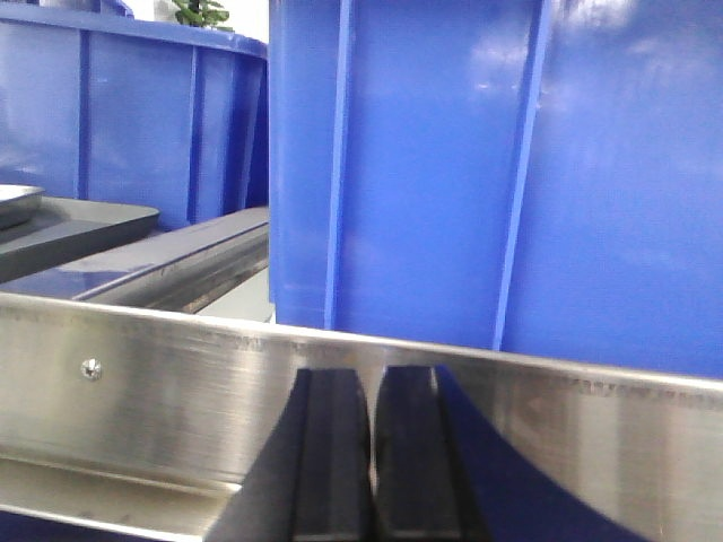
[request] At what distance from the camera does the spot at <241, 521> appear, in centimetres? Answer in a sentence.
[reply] The spot at <241, 521> is at a depth of 6.9 centimetres.
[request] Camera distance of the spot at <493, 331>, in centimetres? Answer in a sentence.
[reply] The estimated depth of the spot at <493, 331> from the camera is 22.8 centimetres.
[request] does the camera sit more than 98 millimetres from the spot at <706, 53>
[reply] Yes.
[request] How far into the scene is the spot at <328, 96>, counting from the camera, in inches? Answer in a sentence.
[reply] In camera coordinates, the spot at <328, 96> has a depth of 8.6 inches.
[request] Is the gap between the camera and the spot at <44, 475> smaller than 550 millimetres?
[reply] Yes.
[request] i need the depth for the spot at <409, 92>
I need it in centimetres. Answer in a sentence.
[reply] The spot at <409, 92> sits 21.0 centimetres from the camera.
